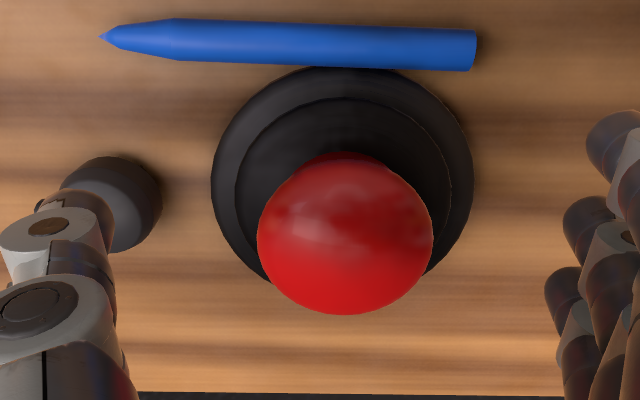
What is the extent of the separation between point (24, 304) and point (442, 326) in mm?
243

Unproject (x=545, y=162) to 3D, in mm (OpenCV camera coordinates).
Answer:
(117, -20, 230)

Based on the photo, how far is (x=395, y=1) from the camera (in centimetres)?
19.6

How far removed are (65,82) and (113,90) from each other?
0.02m

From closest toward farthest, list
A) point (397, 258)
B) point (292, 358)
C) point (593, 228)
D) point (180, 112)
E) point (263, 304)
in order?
point (593, 228), point (397, 258), point (180, 112), point (263, 304), point (292, 358)

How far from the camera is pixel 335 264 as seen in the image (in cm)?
18.6

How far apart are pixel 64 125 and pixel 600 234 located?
237mm

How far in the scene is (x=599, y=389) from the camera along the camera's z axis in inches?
3.52

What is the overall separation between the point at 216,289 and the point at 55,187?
10.6 cm

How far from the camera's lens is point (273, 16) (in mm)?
200

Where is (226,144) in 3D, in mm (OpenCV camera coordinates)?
(-46, -27, 219)

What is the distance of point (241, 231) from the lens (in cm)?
24.1

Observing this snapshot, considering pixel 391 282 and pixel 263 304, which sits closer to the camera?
pixel 391 282

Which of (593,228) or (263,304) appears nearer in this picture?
(593,228)

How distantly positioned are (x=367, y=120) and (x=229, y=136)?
0.223 feet

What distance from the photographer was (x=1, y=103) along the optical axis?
0.22 m

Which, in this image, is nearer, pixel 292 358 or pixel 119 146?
pixel 119 146

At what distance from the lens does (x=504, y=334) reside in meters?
0.29

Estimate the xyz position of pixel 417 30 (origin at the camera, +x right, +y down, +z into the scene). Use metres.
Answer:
(0.042, -0.072, 0.189)

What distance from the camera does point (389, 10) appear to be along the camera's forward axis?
0.20 m

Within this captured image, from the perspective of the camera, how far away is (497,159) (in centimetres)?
23.0

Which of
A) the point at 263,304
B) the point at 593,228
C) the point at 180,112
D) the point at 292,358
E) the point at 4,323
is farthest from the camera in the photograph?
the point at 292,358
